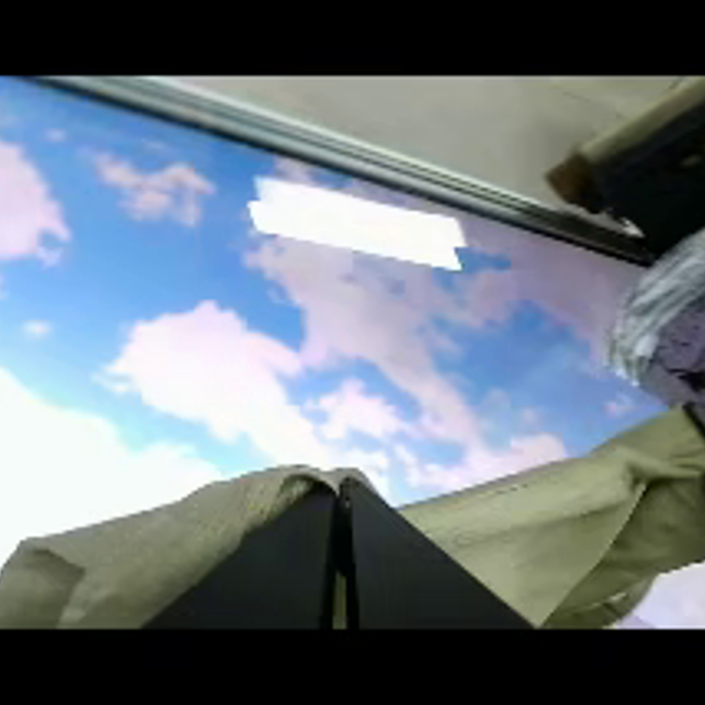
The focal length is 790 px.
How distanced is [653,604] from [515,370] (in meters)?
0.286

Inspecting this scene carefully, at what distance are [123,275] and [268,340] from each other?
146mm

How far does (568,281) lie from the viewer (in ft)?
3.611

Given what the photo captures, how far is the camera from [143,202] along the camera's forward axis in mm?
770

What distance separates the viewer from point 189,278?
751 mm

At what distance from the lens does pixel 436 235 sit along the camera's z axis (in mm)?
1010

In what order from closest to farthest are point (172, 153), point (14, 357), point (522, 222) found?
point (14, 357), point (172, 153), point (522, 222)

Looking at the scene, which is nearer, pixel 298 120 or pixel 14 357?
pixel 14 357

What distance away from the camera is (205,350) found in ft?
2.319

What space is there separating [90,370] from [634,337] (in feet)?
2.225

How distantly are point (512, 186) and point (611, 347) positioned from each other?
294 millimetres

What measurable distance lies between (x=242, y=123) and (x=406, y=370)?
36.5 centimetres

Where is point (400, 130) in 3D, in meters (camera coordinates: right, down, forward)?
(0.066, -0.310, 1.112)

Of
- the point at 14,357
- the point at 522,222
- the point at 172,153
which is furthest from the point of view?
the point at 522,222

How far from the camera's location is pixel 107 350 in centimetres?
65.5

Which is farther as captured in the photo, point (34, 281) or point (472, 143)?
point (472, 143)

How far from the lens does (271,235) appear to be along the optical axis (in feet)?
2.759

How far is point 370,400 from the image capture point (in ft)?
2.521

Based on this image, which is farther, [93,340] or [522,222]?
[522,222]

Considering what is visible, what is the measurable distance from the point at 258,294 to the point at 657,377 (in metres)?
0.523

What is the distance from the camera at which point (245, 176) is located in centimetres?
87.6

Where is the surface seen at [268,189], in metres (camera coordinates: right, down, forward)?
(-0.094, -0.182, 0.882)

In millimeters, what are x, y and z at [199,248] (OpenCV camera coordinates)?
(-150, -102, 775)
